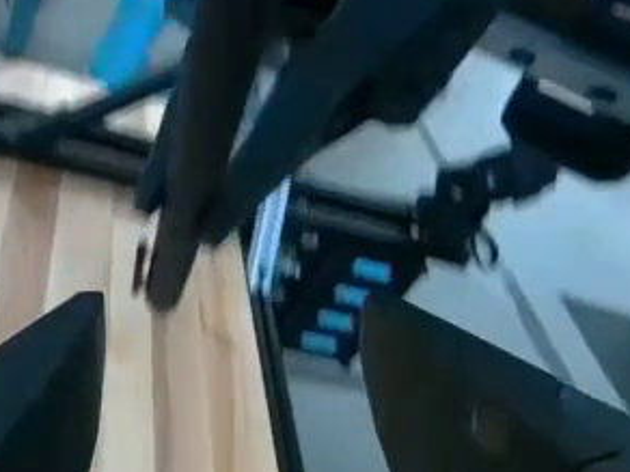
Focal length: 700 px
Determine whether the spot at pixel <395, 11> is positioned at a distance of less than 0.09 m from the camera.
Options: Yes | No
No
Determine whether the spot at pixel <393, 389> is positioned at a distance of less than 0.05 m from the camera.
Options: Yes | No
No
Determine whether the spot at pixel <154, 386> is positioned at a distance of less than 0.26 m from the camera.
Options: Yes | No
No
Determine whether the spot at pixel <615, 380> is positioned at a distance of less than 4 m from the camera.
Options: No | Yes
Yes
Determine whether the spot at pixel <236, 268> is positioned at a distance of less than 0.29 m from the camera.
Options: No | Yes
No
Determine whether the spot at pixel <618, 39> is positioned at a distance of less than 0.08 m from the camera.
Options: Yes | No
No
